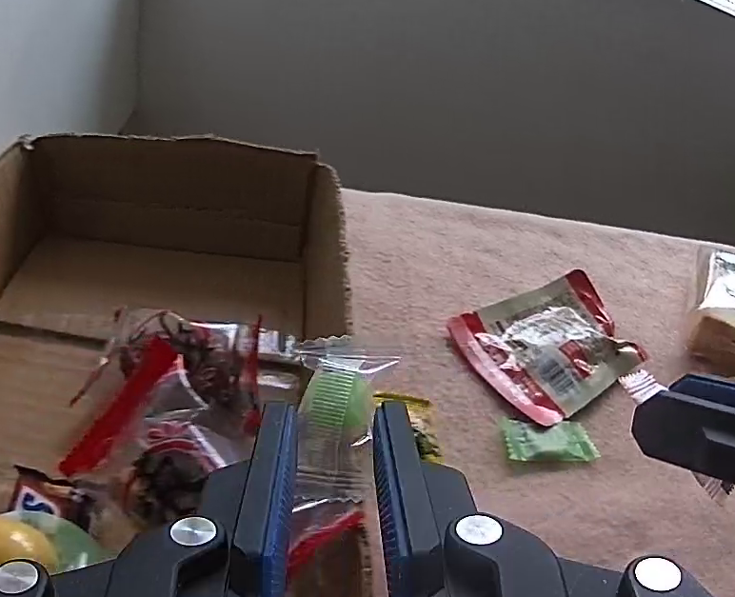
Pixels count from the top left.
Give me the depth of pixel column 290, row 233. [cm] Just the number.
30.5
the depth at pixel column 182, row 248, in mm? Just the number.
304
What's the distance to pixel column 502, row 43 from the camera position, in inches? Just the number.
29.1
